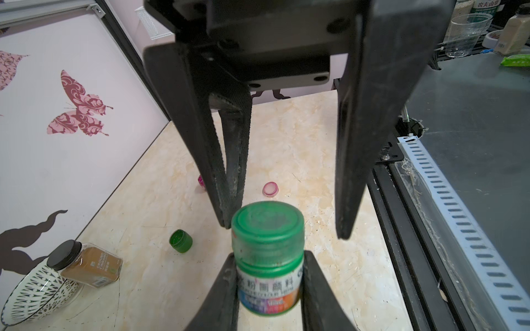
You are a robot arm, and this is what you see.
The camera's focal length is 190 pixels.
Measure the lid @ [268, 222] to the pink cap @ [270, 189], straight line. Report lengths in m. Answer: 0.340 m.
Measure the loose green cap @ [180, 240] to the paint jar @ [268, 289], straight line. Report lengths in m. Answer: 0.338 m.
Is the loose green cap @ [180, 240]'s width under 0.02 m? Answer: No.
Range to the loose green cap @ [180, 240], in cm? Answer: 35.4 cm.
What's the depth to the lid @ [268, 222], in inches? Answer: 3.3 in.
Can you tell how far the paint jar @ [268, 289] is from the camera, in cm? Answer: 7.7 cm.
